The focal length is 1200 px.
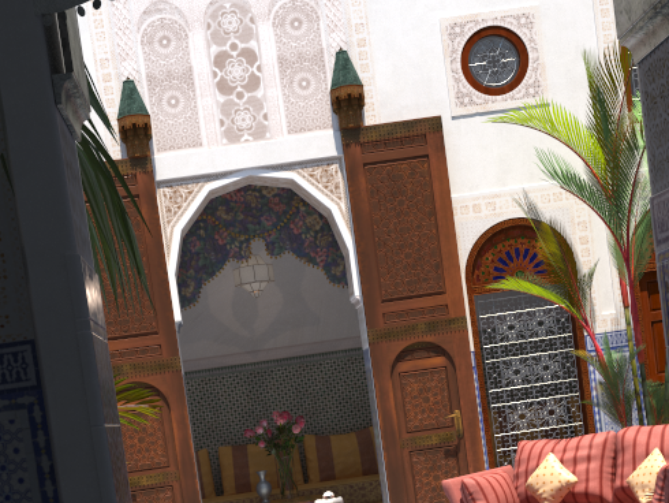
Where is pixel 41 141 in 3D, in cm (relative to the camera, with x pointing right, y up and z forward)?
(-49, 18, 204)

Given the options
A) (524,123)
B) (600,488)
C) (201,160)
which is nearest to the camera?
(600,488)

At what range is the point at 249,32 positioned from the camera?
7.16m

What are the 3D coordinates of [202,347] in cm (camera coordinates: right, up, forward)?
(-101, -72, 919)

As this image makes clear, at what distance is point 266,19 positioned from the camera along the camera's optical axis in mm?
7182

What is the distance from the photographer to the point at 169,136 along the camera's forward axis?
7.04 metres

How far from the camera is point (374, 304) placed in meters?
6.95

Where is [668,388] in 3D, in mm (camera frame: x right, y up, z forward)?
(1724, -711, 6296)

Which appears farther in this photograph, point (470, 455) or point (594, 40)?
point (594, 40)

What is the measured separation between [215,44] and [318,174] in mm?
929

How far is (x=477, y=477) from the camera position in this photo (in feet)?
19.3

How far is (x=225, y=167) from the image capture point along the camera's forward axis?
703 cm

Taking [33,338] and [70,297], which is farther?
[33,338]

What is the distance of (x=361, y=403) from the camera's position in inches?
364

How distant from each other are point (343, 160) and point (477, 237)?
883mm

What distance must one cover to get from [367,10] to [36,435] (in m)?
5.32

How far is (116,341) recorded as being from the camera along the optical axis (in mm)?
6762

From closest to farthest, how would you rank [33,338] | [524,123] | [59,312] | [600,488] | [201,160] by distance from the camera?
[59,312] → [33,338] → [600,488] → [524,123] → [201,160]

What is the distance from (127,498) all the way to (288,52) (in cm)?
522

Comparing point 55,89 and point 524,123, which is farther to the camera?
point 524,123

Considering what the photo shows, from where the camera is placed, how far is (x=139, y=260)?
274 centimetres

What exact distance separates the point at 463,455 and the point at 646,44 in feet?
15.6

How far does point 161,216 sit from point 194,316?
2342 millimetres
